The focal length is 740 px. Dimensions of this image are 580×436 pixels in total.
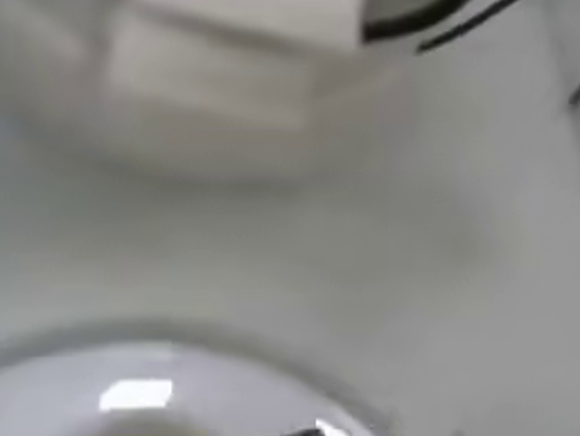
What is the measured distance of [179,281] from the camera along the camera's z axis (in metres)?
0.406

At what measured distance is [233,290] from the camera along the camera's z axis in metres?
0.410

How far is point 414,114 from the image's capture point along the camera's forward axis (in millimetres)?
479

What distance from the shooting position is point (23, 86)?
0.432 metres

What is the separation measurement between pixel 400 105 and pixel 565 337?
0.601 feet

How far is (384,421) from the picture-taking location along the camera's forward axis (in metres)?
0.399

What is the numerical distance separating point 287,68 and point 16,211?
6.11 inches

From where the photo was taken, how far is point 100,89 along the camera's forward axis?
0.439 m

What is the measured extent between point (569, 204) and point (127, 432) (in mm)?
310

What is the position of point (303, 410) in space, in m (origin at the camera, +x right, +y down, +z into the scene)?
(0.008, 0.102, 0.392)

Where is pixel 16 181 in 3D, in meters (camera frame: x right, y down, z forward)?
(-0.135, -0.017, 0.412)

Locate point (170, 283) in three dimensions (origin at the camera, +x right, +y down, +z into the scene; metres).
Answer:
(-0.060, 0.035, 0.404)

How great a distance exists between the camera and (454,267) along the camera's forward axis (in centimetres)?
44.4

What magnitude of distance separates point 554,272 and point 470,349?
0.083 metres

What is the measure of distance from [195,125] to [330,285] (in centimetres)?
11.9

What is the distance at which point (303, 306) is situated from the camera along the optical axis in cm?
41.5

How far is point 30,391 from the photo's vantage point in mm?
370

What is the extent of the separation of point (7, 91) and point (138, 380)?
6.70 inches
